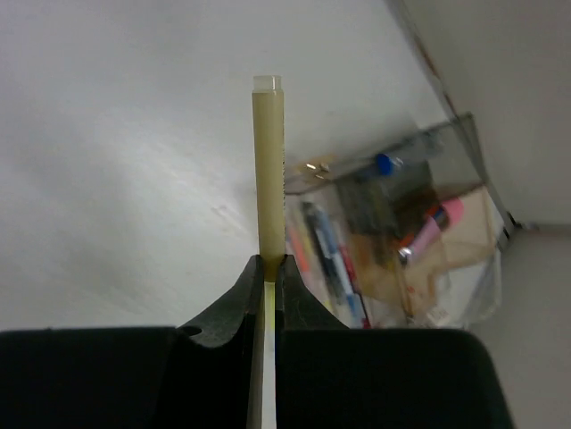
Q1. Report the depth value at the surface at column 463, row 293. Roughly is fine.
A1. Approximately 19 in.

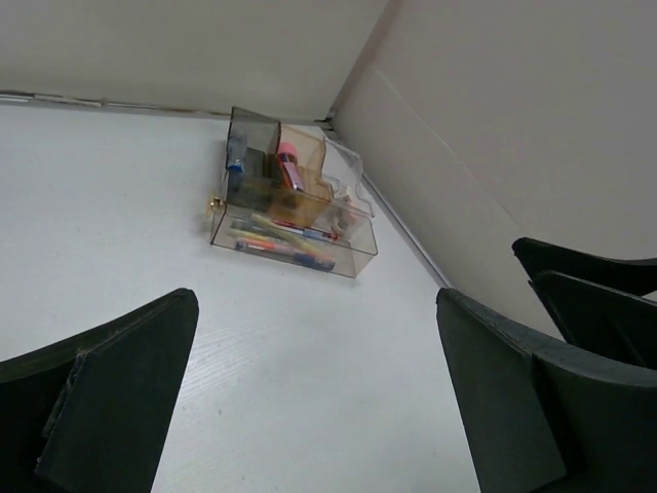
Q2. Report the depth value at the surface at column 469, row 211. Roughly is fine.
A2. Approximately 28 in.

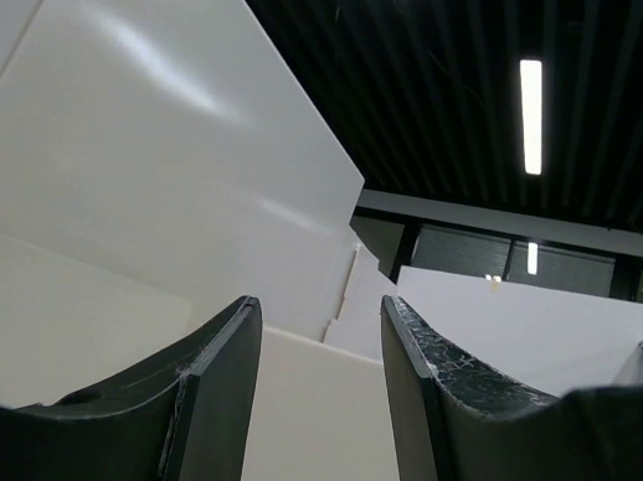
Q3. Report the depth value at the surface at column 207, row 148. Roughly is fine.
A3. Approximately 41 in.

